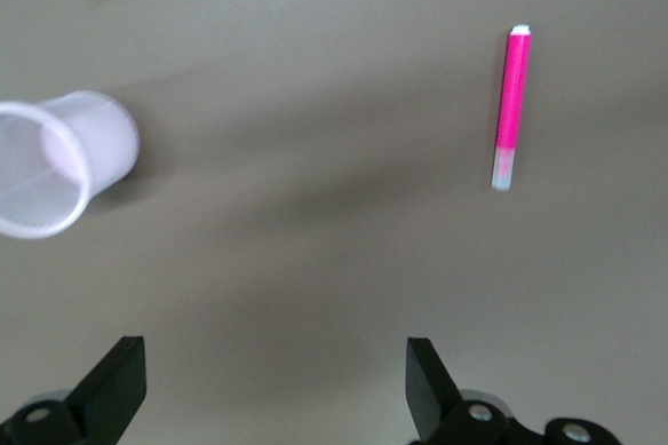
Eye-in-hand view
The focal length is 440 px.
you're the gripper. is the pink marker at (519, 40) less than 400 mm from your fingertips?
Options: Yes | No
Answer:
Yes
